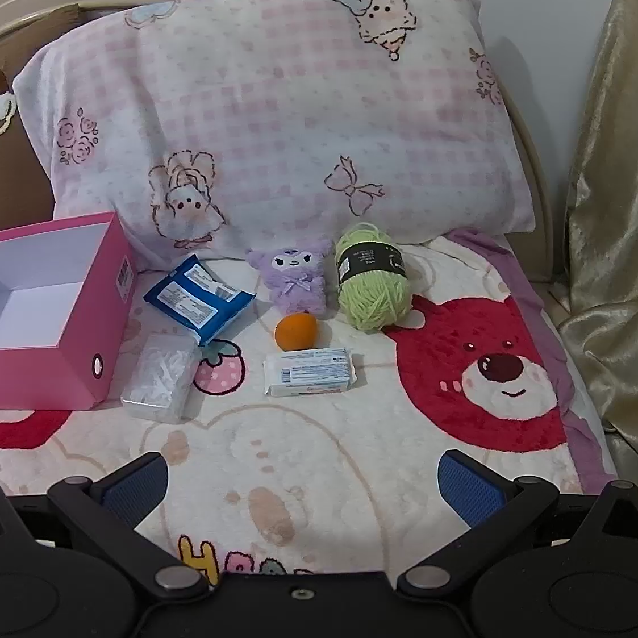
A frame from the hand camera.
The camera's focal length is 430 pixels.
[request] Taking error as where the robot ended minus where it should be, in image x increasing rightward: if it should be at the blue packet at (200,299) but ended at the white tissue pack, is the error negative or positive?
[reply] positive
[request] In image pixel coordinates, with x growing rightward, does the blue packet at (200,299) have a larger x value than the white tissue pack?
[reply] no
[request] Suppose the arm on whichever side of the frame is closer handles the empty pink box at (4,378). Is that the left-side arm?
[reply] yes
